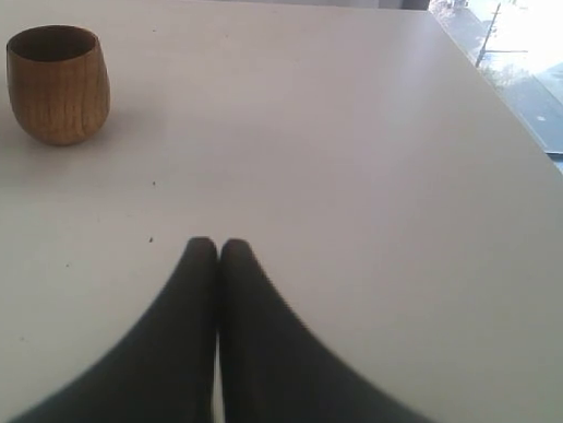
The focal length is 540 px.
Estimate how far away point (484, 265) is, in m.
0.37
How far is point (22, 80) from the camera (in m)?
0.42
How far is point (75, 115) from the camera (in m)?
0.44
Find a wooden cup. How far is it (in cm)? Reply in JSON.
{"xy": [57, 71], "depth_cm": 41.4}
